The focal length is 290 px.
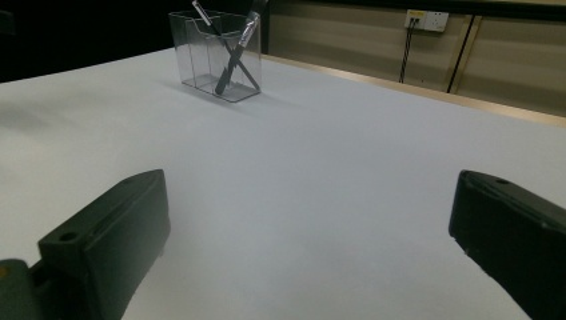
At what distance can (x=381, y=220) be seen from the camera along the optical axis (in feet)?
0.707

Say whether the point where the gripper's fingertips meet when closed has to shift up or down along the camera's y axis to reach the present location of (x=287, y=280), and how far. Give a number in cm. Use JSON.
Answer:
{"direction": "down", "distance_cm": 6.7}

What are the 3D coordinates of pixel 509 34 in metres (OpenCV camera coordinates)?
(0.916, -0.509, 1.164)

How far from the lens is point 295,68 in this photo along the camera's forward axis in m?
0.518

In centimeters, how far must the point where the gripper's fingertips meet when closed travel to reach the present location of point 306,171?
15.5

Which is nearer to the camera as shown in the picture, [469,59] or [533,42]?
[533,42]

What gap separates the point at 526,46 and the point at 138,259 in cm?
155.4

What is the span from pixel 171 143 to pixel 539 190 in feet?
1.130

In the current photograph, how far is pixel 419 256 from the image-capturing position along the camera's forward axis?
0.189 m

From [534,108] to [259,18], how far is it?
1.395m

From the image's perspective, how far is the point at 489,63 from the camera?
1.242 metres

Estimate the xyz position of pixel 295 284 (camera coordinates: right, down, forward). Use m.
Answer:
(0.008, 0.075, 0.173)

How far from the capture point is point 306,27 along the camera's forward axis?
158.4cm

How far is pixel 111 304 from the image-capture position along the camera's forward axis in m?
0.062

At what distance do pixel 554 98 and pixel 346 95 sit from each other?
4.188 feet

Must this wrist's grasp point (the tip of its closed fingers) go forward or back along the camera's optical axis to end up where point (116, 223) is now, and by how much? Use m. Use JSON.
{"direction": "back", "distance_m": 0.050}

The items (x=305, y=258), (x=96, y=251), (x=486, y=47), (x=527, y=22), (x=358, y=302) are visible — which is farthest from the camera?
(x=486, y=47)

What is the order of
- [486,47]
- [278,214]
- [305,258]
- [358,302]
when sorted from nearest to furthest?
1. [358,302]
2. [305,258]
3. [278,214]
4. [486,47]

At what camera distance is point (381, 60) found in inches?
57.46

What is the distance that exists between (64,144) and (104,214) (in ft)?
1.007

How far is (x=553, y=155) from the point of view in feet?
0.951

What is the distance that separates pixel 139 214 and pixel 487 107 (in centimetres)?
50.5

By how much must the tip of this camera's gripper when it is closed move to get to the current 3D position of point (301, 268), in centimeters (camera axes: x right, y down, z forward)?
(0.3, 6.2, 7.0)

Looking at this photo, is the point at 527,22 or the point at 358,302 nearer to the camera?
the point at 358,302

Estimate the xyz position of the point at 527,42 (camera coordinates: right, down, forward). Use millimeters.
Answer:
(972, -467, 1142)

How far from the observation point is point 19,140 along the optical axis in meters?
0.309

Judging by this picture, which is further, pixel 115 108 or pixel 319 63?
pixel 319 63
